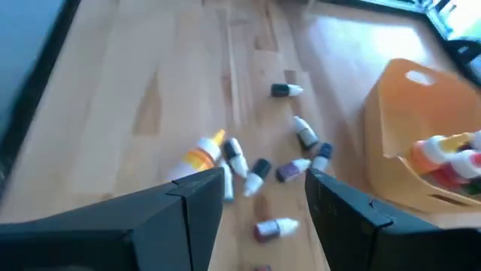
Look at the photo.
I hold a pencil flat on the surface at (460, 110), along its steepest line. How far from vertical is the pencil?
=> 12 degrees.
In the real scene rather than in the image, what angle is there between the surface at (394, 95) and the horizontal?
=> 81 degrees.
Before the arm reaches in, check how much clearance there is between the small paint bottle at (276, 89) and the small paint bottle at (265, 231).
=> 17.5 centimetres.
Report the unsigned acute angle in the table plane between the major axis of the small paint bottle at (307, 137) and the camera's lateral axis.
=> 63 degrees.
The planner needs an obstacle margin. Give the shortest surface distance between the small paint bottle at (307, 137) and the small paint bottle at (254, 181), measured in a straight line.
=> 6.4 centimetres.
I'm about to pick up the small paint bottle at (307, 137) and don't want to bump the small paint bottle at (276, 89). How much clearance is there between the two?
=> 4.1 centimetres.
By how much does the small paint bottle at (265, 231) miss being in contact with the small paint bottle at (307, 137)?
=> 9.8 centimetres.
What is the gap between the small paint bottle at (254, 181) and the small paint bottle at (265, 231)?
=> 3.1 centimetres.
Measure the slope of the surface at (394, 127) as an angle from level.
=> 1 degree.
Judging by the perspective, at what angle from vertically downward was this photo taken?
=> 32 degrees.
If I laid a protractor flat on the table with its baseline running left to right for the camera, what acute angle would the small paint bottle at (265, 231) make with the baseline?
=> 13 degrees.
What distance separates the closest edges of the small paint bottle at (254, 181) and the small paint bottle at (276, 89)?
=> 11.3 centimetres.
